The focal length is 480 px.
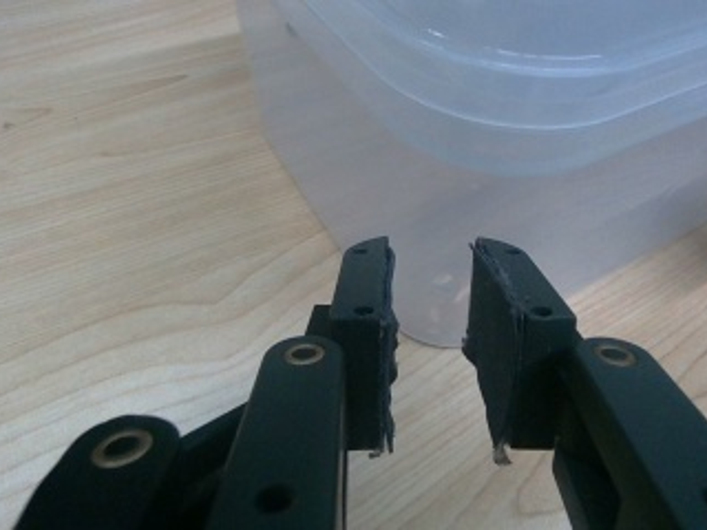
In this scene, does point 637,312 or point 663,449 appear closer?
point 663,449

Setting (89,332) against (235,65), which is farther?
(235,65)

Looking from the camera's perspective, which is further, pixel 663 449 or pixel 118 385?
pixel 118 385

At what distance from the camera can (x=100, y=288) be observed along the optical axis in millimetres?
193

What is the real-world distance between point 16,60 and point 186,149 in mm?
140

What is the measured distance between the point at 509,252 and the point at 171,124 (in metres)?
0.21

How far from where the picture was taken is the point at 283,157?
22.9 centimetres

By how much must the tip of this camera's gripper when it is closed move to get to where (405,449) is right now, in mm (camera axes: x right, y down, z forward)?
(-1, 51, 38)

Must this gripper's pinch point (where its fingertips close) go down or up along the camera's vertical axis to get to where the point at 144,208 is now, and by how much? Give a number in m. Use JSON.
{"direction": "up", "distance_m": 0.033}

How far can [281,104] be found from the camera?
20.3 centimetres

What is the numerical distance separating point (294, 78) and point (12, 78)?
0.663 ft

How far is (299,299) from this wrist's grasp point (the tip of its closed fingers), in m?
0.09

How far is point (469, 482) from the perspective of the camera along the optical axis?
144mm

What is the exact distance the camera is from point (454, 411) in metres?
0.16

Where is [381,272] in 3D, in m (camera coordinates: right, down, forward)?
(0.005, 0.001, 0.092)

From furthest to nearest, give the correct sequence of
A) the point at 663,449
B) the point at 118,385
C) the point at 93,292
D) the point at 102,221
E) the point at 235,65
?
the point at 235,65
the point at 102,221
the point at 93,292
the point at 118,385
the point at 663,449

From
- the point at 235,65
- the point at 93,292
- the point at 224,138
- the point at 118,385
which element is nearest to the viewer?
the point at 118,385

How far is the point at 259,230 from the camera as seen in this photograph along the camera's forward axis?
0.689 feet

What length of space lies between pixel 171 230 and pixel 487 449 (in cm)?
15.3

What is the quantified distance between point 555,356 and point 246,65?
0.27 m

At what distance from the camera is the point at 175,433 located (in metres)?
0.06

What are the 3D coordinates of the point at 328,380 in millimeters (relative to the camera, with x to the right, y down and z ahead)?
(-3, 16, 67)

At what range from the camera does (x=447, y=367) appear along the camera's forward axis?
0.17 metres

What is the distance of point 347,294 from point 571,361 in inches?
1.51

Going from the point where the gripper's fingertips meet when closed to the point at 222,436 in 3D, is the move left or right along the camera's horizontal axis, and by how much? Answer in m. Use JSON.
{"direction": "left", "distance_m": 0.036}

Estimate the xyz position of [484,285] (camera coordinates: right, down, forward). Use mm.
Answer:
(26, 4, 93)

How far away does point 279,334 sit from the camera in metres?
0.18
